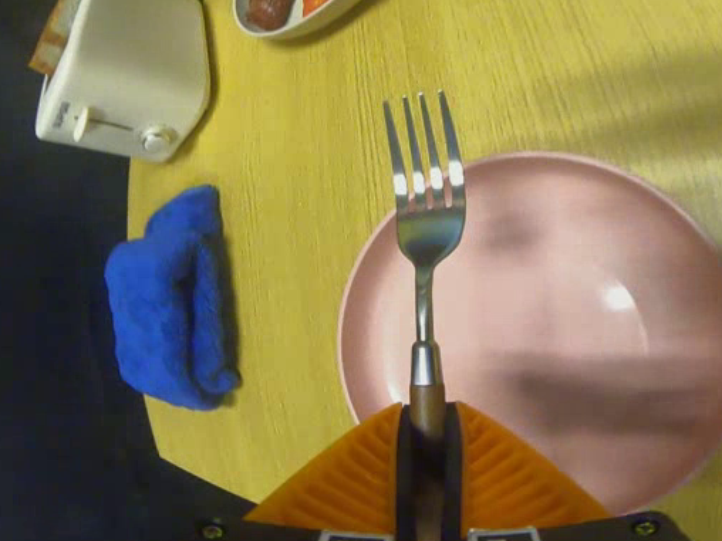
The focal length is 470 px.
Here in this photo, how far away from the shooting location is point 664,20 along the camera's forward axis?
0.158 m

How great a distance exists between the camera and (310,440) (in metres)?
0.290

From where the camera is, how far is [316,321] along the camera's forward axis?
11.39 inches

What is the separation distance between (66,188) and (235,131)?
0.339 m

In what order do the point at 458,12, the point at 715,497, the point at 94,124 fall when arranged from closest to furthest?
the point at 715,497, the point at 458,12, the point at 94,124

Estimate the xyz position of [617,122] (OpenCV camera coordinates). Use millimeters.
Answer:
(115, -76, 178)

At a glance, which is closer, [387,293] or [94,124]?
[387,293]

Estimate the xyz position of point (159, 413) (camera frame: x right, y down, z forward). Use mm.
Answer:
(-217, 176, 442)

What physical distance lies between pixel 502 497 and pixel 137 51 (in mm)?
428

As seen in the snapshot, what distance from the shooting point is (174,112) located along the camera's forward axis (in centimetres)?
36.4

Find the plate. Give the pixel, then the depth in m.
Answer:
[566,323], 0.186 m

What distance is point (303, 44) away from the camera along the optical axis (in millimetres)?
315

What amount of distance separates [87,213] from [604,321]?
1.976 feet

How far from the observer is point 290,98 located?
319mm

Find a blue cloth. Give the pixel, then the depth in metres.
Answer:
(171, 297), 0.308 metres

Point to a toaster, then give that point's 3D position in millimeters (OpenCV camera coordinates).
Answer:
[128,67], at (-202, -184, 319)

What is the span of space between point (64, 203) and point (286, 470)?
18.96 inches

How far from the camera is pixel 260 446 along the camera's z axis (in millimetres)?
324

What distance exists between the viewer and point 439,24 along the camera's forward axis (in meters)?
0.241

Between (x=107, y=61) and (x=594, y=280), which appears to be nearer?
(x=594, y=280)

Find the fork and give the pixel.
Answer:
[425, 195]
